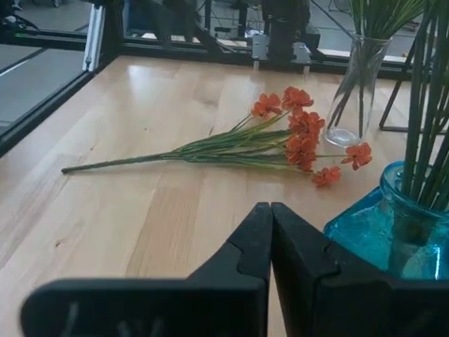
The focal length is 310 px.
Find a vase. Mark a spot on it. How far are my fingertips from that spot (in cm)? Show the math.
Where the fingertips would meet: at (273, 220), depth ≈ 10.9 cm
Vase: at (349, 117), depth ≈ 40.9 cm
Forward = object depth - fingertip depth = 40.9 - 10.9 = 30.0 cm
Right of the fingertips ≈ 13.1 cm
Down from the fingertips ≈ -8.7 cm
Total distance = sqrt(forward^2 + right^2 + down^2) = sqrt(30.0^2 + 13.1^2 + (-8.7)^2) = 33.9 cm
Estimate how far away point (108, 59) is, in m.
0.598
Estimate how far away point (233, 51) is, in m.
0.644
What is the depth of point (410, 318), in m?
0.035
